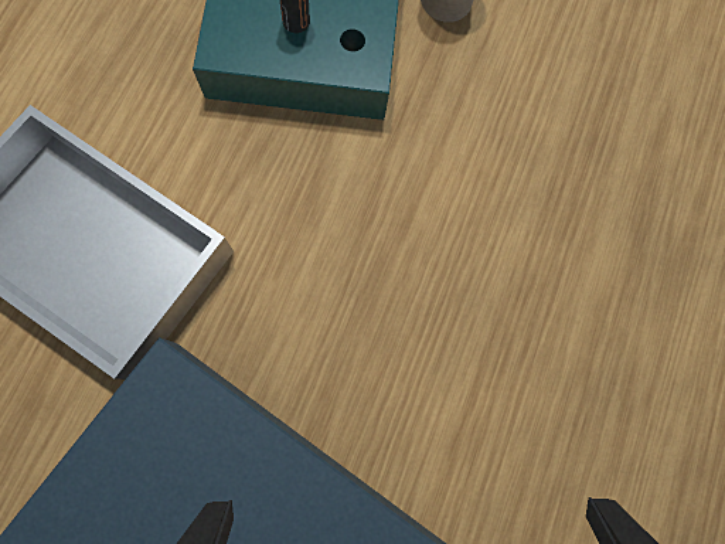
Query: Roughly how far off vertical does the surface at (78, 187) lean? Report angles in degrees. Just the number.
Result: 90
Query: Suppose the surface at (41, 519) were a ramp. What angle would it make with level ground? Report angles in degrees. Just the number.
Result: 0
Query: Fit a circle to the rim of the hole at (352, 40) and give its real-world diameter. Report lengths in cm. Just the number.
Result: 1.1
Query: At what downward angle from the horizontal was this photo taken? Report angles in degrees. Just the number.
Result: 77
